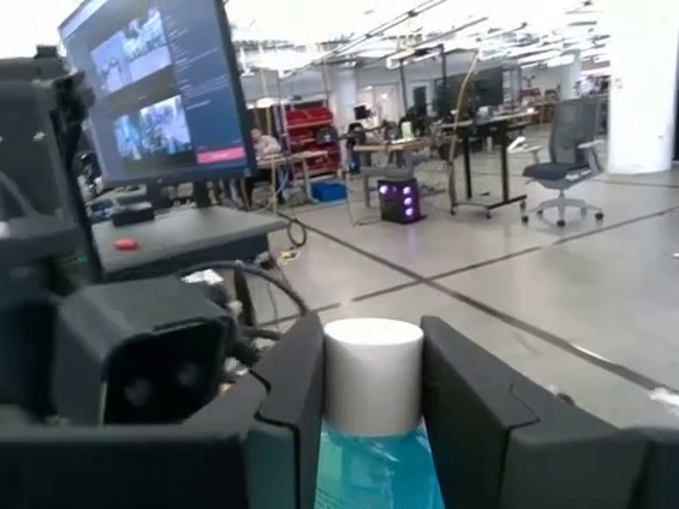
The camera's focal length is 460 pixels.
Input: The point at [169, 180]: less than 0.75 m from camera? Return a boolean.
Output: False
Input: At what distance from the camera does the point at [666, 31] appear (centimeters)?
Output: Around 493 cm
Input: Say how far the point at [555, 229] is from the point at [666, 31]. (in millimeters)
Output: Around 2836 mm
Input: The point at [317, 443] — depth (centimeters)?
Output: Around 8 cm
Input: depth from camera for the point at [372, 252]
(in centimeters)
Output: Around 408 cm
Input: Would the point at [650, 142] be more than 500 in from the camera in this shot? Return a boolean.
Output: False
